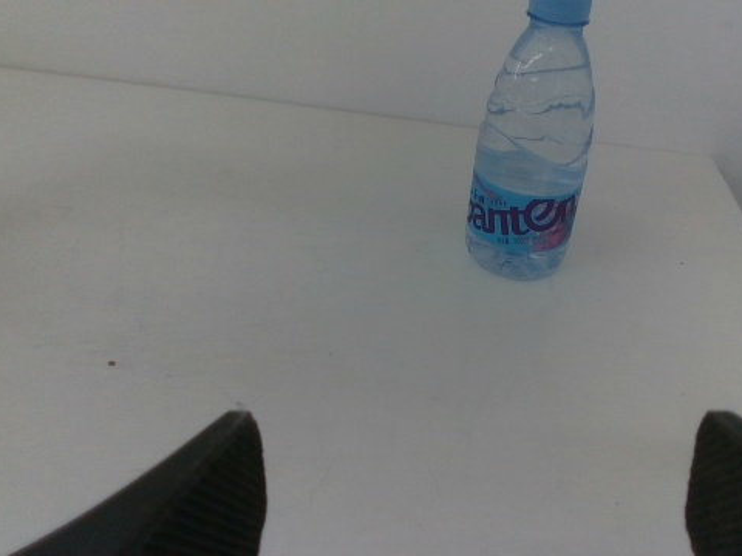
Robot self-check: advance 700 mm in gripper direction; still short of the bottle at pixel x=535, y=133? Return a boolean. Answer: false
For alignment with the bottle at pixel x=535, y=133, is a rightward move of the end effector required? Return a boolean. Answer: true
